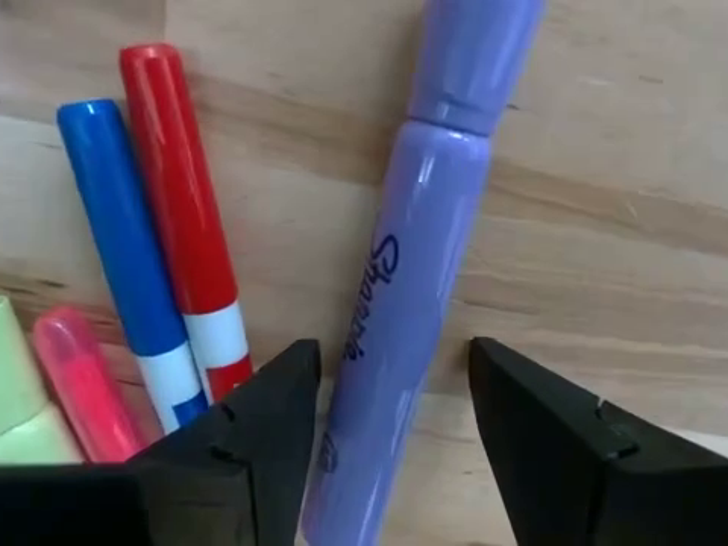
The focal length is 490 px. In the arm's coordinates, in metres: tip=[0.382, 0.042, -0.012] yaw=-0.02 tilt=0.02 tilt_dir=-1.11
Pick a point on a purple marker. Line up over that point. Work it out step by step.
Purple marker: pixel (389, 305)
Spot straight below the gripper: (396, 357)
Offset right in the image ≈ -0.003 m
Offset up in the image ≈ 0.018 m
Image right, in the arm's axes = (cos(yaw), sin(yaw)) = (cos(-0.02), sin(-0.02)) = (1.000, -0.020)
Image up, in the arm's axes = (-sin(yaw), cos(yaw)) = (0.020, 1.000)
Move = offset right × image right + offset up × image up = -0.003 × (1.000, -0.020) + 0.018 × (0.020, 1.000) = (-0.003, 0.018) m
New position = tip + move = (0.382, 0.042) + (-0.003, 0.018) = (0.379, 0.060) m
Distance to move = √((-0.003)² + 0.018²) = 0.018 m
Lined up to begin with (within 0.02 m)? 0.018 < 0.02, so yes
